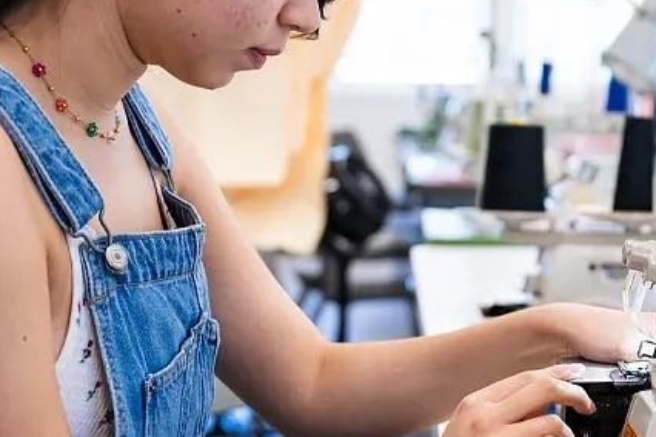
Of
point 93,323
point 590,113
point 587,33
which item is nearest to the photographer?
point 93,323

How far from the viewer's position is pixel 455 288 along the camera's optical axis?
7.91ft

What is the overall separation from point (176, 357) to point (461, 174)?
11.8ft

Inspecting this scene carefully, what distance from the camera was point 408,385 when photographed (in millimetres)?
1271

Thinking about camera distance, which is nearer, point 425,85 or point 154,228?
point 154,228

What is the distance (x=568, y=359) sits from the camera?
119 centimetres

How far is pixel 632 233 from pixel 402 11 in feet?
17.2

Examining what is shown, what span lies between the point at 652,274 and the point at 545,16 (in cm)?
614

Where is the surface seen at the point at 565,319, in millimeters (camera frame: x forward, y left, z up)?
(1187, -225, -96)

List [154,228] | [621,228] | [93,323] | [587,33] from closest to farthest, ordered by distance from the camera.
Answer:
[93,323] → [154,228] → [621,228] → [587,33]

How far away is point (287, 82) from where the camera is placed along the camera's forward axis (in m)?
2.66

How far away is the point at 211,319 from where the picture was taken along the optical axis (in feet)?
3.68

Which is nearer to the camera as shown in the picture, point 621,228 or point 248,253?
point 248,253

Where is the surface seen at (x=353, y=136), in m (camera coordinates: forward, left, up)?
(5.52, -0.11, 0.36)

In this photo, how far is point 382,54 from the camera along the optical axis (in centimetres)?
742

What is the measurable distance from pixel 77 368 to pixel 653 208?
1.43m

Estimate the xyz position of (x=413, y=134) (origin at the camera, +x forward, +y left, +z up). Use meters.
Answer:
(6.29, -0.43, 0.42)

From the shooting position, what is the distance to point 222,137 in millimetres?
2618

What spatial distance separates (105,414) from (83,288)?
0.31ft

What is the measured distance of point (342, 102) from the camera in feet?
24.7

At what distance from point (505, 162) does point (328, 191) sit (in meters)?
2.10

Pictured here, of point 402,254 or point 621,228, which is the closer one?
point 621,228

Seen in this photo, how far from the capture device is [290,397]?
1.30m
